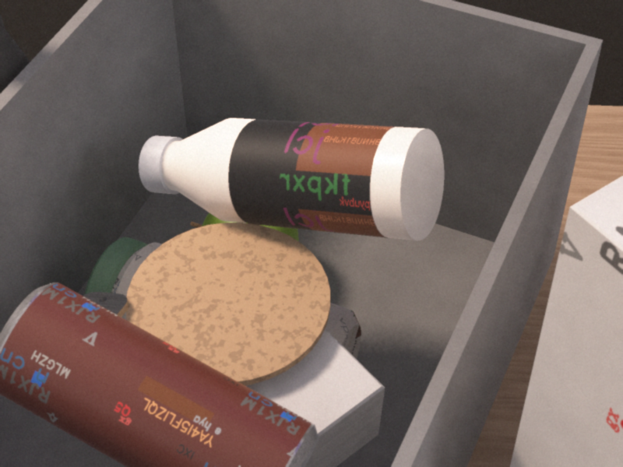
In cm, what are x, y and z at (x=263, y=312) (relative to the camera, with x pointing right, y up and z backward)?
(-2.3, -3.7, -56.0)

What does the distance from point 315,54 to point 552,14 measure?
0.498 meters

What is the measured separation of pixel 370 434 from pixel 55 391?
16.5cm

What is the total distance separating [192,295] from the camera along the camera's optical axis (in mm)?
568

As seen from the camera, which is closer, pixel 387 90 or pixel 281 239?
pixel 281 239

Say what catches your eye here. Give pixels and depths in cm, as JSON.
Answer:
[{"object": "coaster", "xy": [234, 299], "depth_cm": 56.6}]

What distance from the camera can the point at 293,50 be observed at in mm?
699

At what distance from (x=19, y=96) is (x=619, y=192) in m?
0.325

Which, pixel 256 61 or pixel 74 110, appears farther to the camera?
pixel 256 61

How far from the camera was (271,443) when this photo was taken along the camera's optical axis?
0.472 m

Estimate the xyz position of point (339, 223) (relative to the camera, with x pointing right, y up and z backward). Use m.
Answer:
(0.013, 0.005, -0.561)

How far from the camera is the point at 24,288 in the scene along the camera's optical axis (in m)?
0.653

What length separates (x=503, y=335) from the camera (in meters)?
0.605

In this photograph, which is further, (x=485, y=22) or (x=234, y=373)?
(x=485, y=22)

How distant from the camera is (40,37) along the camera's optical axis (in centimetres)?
118.1

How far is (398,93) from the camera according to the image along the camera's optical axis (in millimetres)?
688

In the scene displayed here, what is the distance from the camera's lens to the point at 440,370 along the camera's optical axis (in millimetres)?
473

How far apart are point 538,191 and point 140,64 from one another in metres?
0.266
